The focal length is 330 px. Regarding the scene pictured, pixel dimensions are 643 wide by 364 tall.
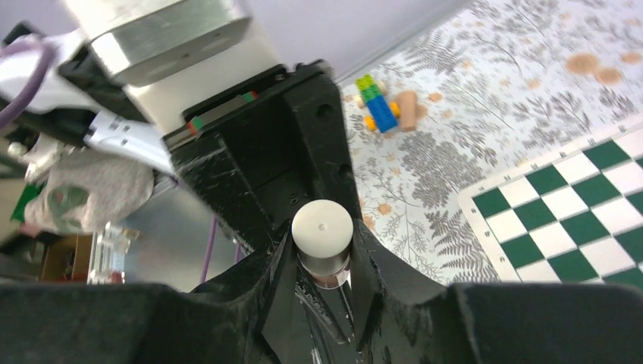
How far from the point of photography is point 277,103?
0.449 feet

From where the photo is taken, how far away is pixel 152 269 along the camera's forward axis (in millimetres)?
691

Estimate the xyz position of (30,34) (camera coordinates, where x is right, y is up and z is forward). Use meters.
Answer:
(-0.316, 0.163, 0.350)

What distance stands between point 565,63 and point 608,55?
5.1 cm

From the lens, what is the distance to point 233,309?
0.05 m

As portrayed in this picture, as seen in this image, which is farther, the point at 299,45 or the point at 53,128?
the point at 299,45

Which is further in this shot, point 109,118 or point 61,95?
point 109,118

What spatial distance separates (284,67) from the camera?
141 millimetres

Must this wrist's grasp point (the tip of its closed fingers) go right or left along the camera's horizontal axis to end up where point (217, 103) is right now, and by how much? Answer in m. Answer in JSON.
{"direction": "left", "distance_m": 0.043}

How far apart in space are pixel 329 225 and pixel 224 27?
7.4 centimetres

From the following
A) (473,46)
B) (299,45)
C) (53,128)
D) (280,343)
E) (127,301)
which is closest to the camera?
(127,301)

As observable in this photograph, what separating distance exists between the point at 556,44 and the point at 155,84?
61.2cm

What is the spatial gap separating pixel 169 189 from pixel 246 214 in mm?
732

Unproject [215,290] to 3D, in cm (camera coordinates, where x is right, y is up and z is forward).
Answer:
(-2.4, -2.3, 7.1)

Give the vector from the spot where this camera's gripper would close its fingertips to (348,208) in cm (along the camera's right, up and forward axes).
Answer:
(1.2, 0.7, 1.1)

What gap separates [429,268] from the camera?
1.472ft

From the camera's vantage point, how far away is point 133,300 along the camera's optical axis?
3.3 cm

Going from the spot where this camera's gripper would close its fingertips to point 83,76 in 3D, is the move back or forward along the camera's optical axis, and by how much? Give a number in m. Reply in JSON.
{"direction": "forward", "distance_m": 0.073}

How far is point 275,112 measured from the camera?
14.0cm

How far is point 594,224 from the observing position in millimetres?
387

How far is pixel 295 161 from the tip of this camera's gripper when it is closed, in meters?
0.04

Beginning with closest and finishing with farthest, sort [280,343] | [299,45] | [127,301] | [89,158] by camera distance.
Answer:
[127,301]
[280,343]
[299,45]
[89,158]

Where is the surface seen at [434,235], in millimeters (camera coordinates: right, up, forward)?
(156, -71, 466)

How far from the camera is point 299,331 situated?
487 mm

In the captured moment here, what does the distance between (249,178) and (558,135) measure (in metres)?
0.47

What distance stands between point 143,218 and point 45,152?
63.7 centimetres
